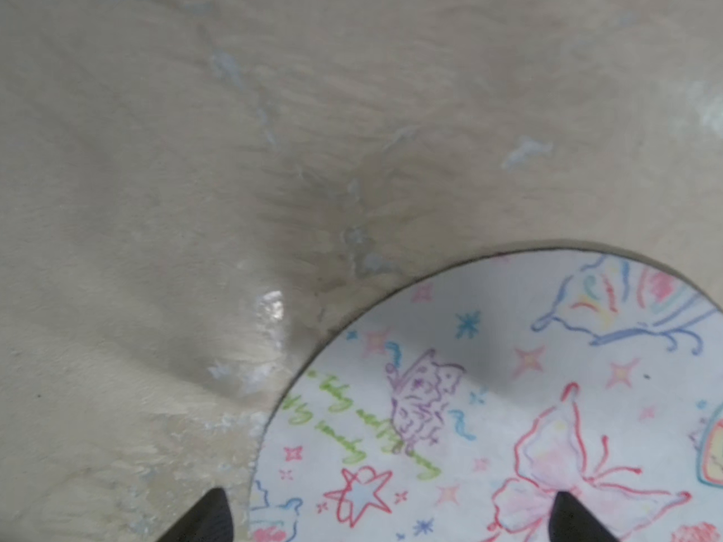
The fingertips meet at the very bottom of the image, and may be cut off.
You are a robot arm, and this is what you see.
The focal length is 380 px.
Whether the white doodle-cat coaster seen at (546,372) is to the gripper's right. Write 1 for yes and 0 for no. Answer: 1
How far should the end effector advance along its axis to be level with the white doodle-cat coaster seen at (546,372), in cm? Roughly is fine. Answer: Roughly 3 cm.
